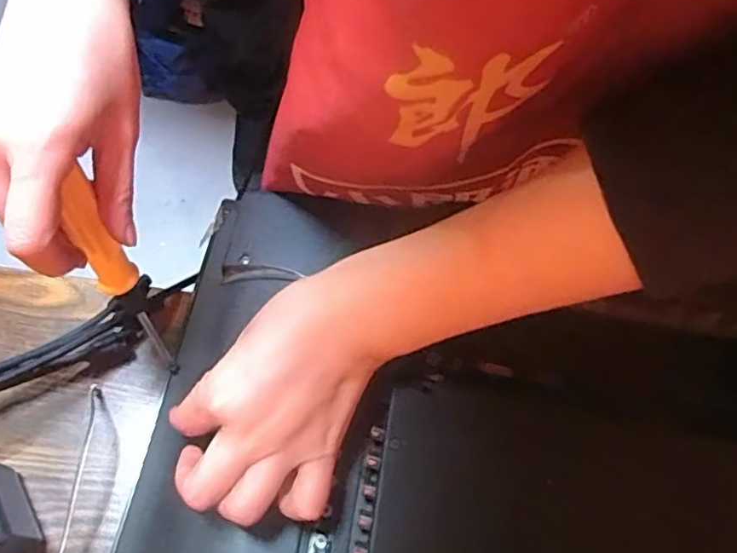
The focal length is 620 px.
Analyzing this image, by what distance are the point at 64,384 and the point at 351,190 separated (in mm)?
211

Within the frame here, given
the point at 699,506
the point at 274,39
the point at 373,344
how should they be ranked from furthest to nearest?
the point at 274,39, the point at 699,506, the point at 373,344

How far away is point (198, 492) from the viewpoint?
0.878 feet

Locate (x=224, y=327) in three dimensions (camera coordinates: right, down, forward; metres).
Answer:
(-0.089, 0.030, 0.369)

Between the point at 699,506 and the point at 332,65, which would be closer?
the point at 332,65

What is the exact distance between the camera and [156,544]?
0.311 m

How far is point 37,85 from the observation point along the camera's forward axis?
8.76 inches

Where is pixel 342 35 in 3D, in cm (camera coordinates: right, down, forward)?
(-1.1, -9.0, 22.9)

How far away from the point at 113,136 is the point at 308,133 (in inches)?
3.52

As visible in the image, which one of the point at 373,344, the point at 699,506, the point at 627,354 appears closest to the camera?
the point at 373,344

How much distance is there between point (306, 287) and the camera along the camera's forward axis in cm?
28.6

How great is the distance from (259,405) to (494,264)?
0.370 feet

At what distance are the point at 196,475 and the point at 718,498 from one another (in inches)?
9.30

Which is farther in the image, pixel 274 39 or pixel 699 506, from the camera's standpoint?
pixel 274 39

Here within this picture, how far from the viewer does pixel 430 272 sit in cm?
26.0

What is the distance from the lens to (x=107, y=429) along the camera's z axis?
361mm

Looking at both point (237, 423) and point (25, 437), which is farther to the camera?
point (25, 437)

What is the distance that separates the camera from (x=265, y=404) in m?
0.264

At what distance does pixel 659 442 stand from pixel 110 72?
30.3 centimetres

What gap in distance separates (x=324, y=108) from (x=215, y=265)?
0.161 metres

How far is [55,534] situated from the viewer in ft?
1.074

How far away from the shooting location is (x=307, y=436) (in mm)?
276

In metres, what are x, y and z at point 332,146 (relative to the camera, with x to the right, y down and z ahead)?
(-0.018, -0.062, 0.290)
